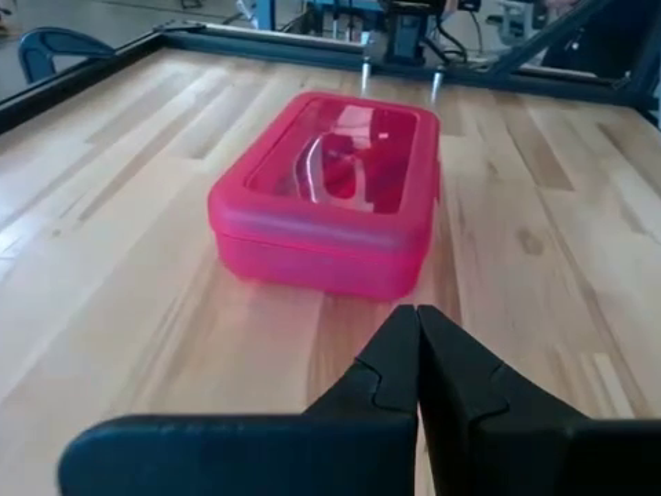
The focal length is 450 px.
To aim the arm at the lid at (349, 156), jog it 39 mm left and 1 mm up.
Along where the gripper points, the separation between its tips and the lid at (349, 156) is 298 mm.
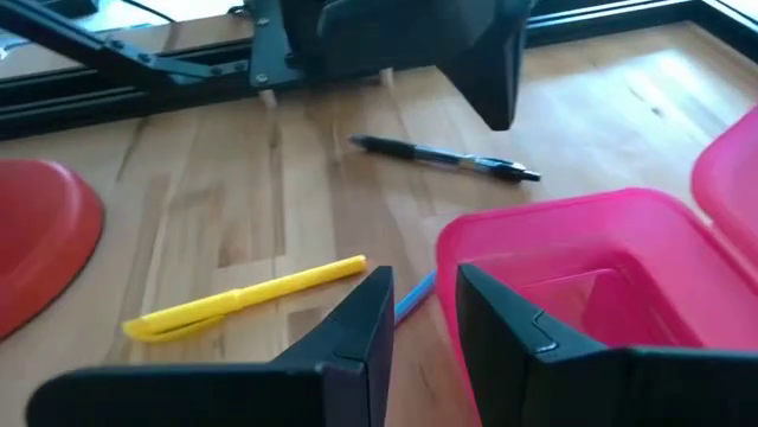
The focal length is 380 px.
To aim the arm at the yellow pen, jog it 89 mm left and 66 mm down.
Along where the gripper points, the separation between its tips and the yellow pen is 95 mm.
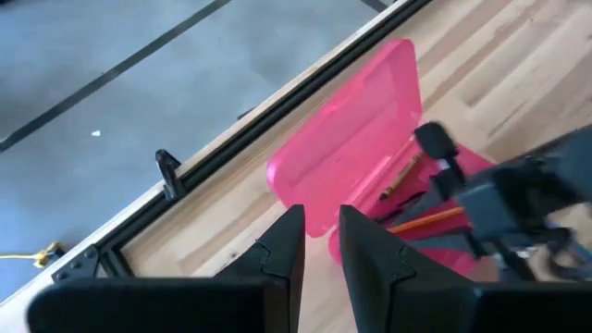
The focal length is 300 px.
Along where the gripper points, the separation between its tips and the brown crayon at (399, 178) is 291 mm.
